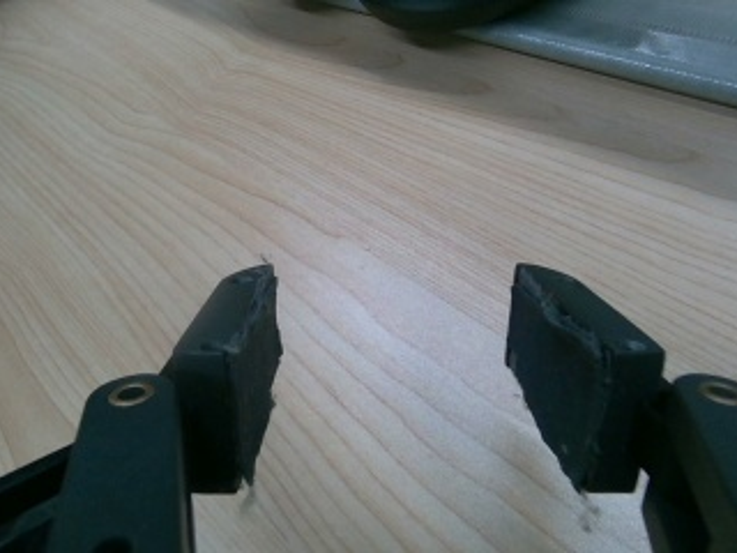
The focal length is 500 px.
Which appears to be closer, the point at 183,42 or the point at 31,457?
the point at 31,457

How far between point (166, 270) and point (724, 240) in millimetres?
201

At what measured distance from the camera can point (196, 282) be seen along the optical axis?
20.0 centimetres

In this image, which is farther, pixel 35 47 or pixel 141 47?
pixel 35 47

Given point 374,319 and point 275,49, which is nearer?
point 374,319

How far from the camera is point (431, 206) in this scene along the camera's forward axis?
192mm

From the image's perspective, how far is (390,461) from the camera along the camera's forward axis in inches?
5.72

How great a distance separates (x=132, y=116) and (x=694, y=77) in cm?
26.9

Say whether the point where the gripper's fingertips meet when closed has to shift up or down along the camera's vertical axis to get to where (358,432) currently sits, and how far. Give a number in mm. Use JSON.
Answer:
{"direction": "down", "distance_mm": 41}

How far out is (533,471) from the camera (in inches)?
5.33

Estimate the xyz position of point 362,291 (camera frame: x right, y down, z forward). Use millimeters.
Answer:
(-2, 5, 178)

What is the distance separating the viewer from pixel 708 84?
0.600 ft

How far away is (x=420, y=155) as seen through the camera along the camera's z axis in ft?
0.680

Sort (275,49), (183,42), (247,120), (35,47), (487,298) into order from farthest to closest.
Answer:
(35,47) → (183,42) → (275,49) → (247,120) → (487,298)

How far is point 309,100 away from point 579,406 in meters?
0.209

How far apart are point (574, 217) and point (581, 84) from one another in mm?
69

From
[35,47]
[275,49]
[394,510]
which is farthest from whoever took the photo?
[35,47]

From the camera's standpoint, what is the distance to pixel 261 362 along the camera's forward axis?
86 millimetres

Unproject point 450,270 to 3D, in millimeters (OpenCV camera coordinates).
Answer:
(28, -2, 175)

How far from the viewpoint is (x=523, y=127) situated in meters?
0.202

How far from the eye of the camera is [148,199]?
23.5cm

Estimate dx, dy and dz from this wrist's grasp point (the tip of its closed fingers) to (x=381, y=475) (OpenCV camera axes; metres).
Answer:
(-0.002, 0.051, 0.031)

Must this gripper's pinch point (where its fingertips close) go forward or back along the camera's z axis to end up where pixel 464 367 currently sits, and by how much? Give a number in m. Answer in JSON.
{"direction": "forward", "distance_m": 0.043}

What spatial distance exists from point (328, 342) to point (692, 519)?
121 millimetres

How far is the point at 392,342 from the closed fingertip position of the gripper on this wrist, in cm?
5.5

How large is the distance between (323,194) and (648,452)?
0.161 metres

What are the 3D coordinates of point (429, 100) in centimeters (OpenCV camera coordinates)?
(2.7, -7.9, 22.4)
